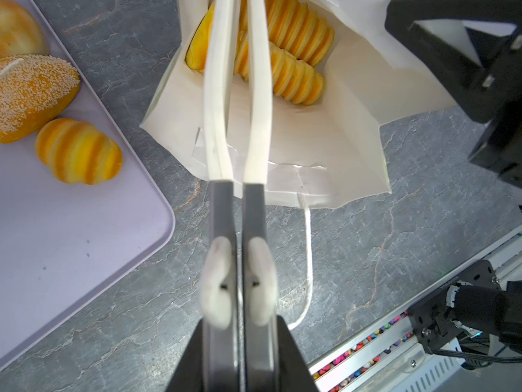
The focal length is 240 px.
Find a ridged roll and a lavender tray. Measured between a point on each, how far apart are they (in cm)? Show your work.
Ridged roll: pixel (78, 151), depth ≈ 25.9 cm
Lavender tray: pixel (0, 262), depth ≈ 26.6 cm
Difference in the image plane ≈ 14.5 cm
Depth difference = 26.6 - 25.9 = 0.7 cm
Distance = √(difference in the image plane² + depth difference²) = √(14.5² + 0.7²) = 14.5 cm
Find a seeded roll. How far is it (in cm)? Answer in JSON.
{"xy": [25, 95], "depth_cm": 25.1}
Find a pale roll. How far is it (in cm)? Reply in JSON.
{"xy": [0, 24], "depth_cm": 25.8}
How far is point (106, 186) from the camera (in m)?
0.302
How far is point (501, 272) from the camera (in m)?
0.446
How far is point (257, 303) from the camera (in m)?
0.062
